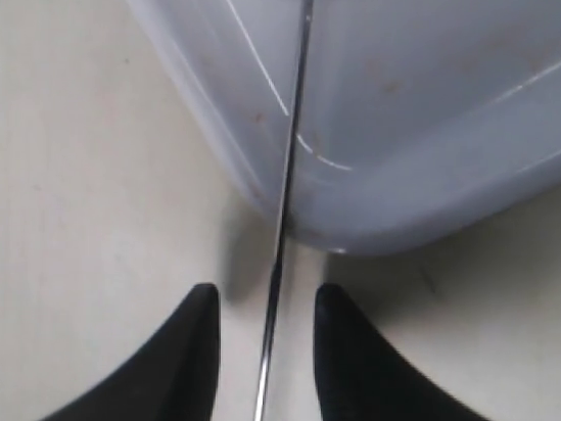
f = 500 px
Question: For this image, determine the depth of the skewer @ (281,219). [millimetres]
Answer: Its depth is about 115 millimetres.

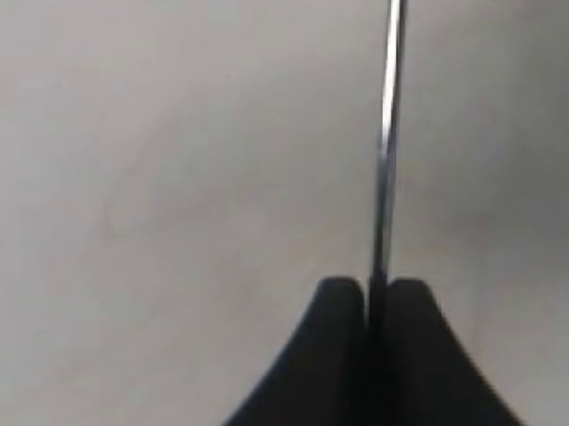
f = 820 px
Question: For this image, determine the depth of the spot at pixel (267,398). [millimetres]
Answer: Its depth is about 87 millimetres.

